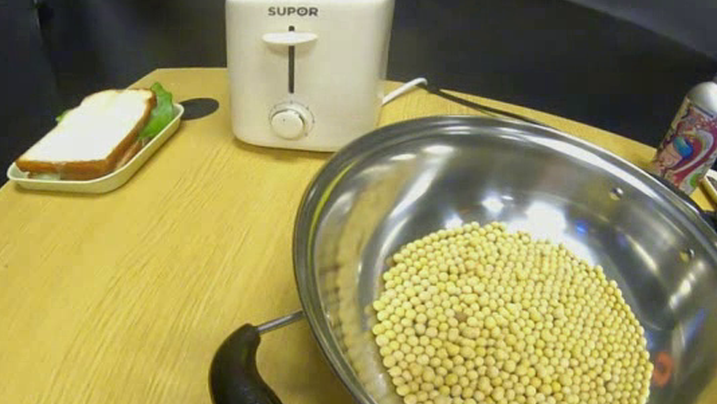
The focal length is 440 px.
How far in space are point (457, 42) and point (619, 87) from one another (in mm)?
262

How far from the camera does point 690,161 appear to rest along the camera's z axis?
35.4cm

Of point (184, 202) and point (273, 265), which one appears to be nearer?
point (273, 265)

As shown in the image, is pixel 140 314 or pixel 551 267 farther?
pixel 551 267

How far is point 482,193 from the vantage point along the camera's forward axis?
29.0 cm

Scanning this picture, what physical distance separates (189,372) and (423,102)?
1.367 feet

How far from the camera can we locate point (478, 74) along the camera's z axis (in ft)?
2.018

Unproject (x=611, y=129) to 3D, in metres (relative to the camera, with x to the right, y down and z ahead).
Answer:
(0.402, -0.159, 0.611)

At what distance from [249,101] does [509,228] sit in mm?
225

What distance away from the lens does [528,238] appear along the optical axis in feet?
0.910

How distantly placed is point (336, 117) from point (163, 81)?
0.322 m

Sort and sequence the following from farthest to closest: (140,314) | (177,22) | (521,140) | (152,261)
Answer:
(177,22) > (521,140) > (152,261) > (140,314)

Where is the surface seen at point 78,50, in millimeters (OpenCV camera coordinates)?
(-445, -319, 559)

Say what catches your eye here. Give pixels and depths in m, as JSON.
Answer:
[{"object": "bottle", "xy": [696, 129], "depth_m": 0.336}, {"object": "counter", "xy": [50, 350], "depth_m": 0.187}, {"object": "sandwich tray", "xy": [100, 141], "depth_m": 0.310}, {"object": "toaster", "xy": [309, 59], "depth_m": 0.304}, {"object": "pot", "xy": [531, 314], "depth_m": 0.226}]

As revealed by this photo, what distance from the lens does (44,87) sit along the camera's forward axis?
548 millimetres

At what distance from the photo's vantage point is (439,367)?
19.4 cm

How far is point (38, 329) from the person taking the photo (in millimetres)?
198

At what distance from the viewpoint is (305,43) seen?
0.294 metres
